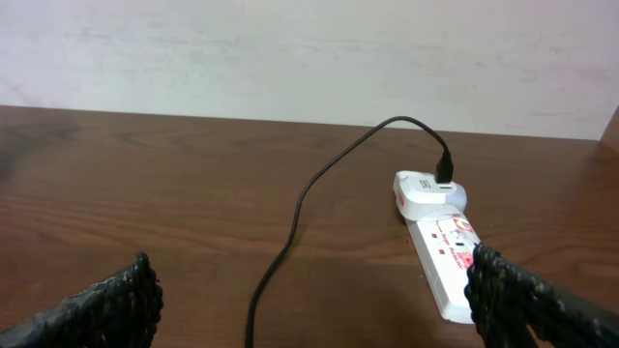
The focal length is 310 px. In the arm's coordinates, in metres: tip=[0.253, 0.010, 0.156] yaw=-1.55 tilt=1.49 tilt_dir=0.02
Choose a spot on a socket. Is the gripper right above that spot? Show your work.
Socket: at (445, 266)
Spot straight below the gripper: below the picture
Gap right in the picture ~ 0.130 m
Gap up in the picture ~ 0.142 m
Picture right, in the arm's axes = (cos(yaw), sin(yaw)) = (cos(-1.55), sin(-1.55)) = (0.021, -1.000)
Picture up, in the arm's axes = (-sin(yaw), cos(yaw)) = (1.000, 0.021)
Move = gap right * picture right + gap up * picture up = 0.130 * (0.021, -1.000) + 0.142 * (1.000, 0.021) = (0.145, -0.127) m
Target = tip + move = (0.253, 0.010) + (0.145, -0.127) = (0.398, -0.117) m
Distance to move = sqrt(0.145**2 + (-0.127)**2) = 0.193 m
Lined up (within 0.02 m)? 0.193 >= 0.02, so no
